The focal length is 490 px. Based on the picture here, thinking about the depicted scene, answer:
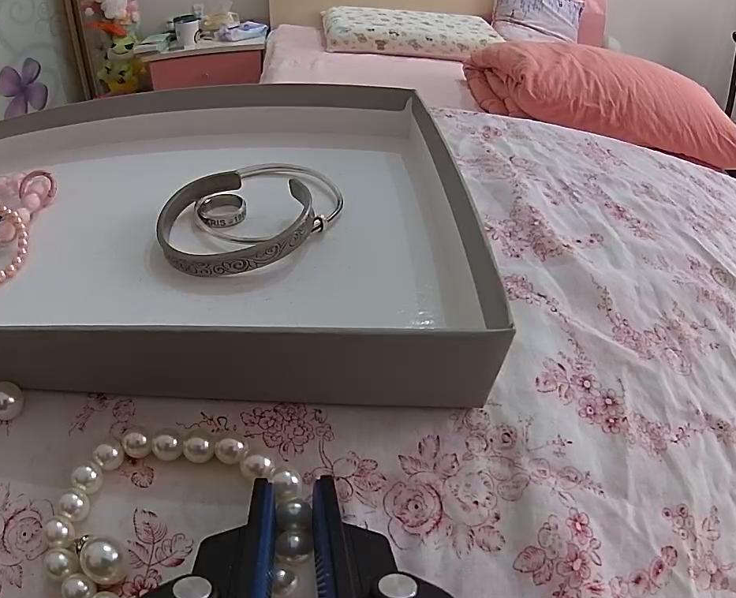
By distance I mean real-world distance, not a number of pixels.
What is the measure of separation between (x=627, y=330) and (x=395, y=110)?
18.2 cm

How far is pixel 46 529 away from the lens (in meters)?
0.10

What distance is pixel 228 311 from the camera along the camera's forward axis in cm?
17.0

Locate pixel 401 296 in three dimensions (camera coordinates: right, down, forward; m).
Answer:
(0.012, -0.001, 0.183)

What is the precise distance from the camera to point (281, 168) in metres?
0.25

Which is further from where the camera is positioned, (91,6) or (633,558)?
(91,6)

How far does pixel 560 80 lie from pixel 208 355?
41.88 inches

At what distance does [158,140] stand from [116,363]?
0.20 m

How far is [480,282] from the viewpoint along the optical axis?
0.16m

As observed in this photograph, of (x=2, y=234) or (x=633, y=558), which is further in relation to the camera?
(x=2, y=234)

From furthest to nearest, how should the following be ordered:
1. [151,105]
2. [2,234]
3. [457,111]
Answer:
[457,111] → [151,105] → [2,234]

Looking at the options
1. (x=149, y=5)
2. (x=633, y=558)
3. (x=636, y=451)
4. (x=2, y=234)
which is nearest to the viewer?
(x=633, y=558)

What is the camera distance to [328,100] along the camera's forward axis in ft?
0.91

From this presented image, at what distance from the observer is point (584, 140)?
347 mm

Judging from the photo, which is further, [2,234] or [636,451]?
[2,234]

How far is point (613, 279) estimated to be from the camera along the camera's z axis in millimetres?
206

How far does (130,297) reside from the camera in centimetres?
17.2

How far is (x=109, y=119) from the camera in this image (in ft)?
0.88

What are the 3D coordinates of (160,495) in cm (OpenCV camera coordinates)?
(-5.6, 5.3, 11.7)

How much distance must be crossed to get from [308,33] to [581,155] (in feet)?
5.56

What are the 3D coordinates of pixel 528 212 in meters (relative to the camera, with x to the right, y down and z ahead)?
(0.082, -0.046, 0.239)

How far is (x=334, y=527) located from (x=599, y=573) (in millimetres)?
82

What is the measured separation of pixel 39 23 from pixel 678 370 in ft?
7.08
